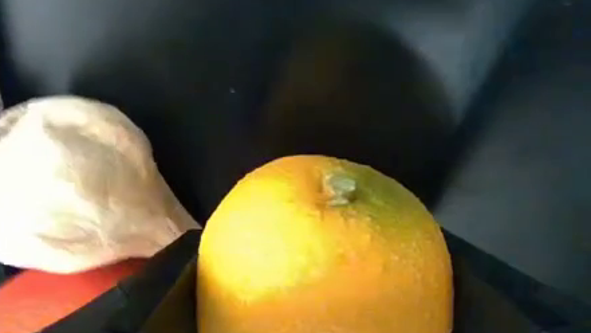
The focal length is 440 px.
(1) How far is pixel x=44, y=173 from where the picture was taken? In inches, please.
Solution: Approx. 3.6 inches.
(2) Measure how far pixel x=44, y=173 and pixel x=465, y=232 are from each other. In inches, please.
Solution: Approx. 4.1 inches.
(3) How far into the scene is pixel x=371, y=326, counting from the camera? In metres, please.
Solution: Approx. 0.074 metres.
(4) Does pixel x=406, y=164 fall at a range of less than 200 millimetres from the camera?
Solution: Yep.
